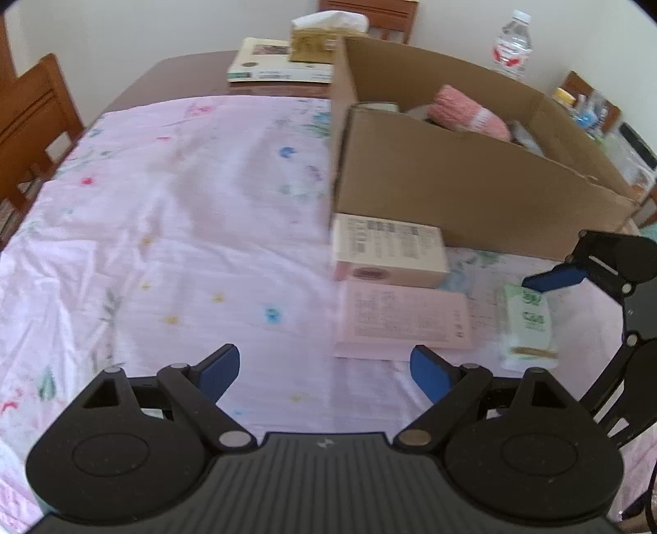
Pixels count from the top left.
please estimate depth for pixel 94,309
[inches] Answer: roughly 6.6 in
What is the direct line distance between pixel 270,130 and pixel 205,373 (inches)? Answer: roughly 11.1 in
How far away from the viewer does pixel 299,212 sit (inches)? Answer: roughly 9.5 in
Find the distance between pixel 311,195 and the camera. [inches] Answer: roughly 10.0 in
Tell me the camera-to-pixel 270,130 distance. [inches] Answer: roughly 12.0 in
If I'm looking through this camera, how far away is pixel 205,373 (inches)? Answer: roughly 4.1 in
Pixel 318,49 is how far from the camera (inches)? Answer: roughly 15.1 in
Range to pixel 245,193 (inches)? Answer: roughly 9.7 in
